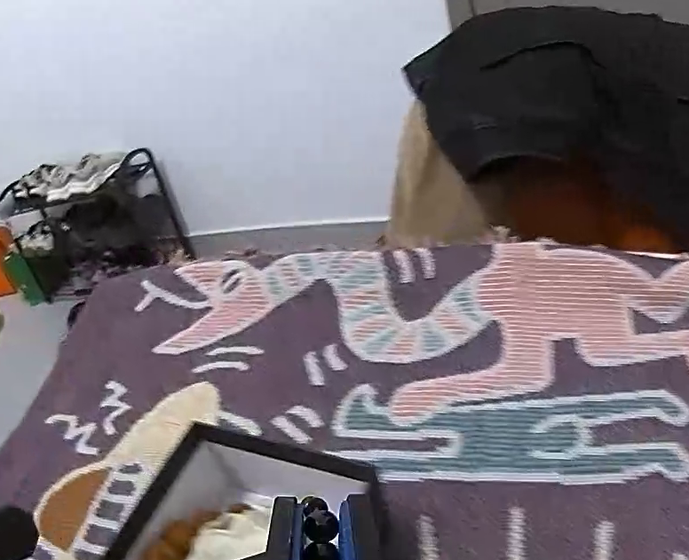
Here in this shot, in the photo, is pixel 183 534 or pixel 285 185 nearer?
pixel 183 534

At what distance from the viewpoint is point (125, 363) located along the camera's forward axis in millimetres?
411

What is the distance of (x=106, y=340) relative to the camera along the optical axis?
43.4cm

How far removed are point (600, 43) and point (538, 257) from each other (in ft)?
1.04

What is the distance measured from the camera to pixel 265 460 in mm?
260

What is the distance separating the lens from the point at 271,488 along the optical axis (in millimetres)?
274

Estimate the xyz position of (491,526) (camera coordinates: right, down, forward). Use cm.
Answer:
(7.7, 12.3, 25.1)

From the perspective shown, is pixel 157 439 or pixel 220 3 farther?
pixel 220 3

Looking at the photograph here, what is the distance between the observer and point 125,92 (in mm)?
1675

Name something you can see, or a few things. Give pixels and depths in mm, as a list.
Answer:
- box (138, 547): 223 mm

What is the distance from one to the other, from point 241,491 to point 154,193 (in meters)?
1.74

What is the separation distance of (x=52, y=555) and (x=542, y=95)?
581 millimetres

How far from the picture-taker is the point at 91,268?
1.90 metres

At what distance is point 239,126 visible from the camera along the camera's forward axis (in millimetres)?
1717

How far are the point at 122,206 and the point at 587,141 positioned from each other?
156.9 centimetres

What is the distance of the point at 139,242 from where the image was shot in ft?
5.82

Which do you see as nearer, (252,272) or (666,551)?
(666,551)

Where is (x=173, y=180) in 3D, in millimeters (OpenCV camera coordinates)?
(-600, -369, 1870)
